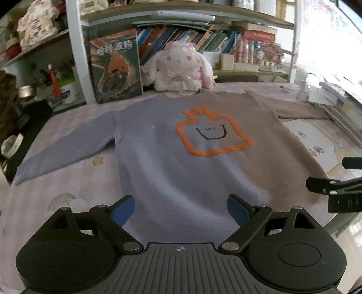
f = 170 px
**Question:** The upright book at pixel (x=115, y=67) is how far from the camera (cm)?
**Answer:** 46.4 cm

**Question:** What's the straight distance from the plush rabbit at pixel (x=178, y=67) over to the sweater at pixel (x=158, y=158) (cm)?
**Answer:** 34.4 cm

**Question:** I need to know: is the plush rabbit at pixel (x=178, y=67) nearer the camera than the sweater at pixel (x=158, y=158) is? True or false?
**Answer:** false

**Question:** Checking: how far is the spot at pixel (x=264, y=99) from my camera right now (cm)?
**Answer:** 48.4 cm

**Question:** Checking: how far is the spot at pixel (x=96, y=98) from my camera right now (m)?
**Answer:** 0.514 m

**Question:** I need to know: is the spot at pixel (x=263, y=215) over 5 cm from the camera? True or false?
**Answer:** true

